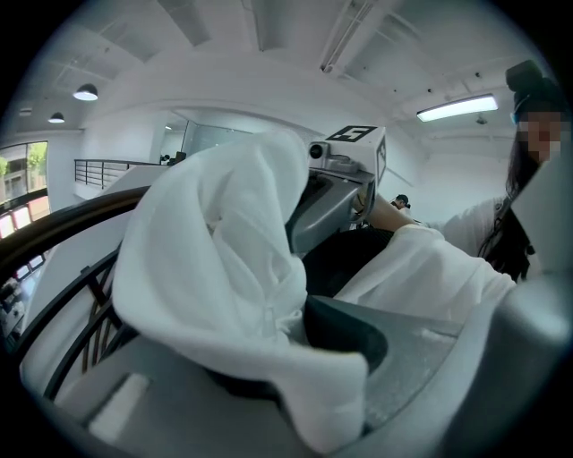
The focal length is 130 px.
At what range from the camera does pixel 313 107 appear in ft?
6.119

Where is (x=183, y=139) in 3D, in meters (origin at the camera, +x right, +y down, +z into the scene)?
(-3.265, -2.851, 3.154)

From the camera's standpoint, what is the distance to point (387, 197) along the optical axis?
8.559ft

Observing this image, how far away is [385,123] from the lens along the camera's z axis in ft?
6.295

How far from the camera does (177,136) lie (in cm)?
317.0

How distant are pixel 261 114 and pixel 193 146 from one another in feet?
9.937

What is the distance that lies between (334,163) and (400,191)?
3.618m

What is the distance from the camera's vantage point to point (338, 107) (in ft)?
6.079

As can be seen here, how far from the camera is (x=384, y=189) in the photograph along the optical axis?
2533mm

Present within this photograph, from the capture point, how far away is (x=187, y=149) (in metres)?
3.392

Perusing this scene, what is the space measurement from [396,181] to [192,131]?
5.848m

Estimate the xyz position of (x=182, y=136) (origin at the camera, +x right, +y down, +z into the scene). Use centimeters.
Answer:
(-342.1, -302.4, 319.3)

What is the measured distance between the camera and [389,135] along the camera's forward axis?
2.011 meters

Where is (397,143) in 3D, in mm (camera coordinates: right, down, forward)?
(2271, -1791, 2068)

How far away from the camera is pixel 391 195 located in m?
2.587
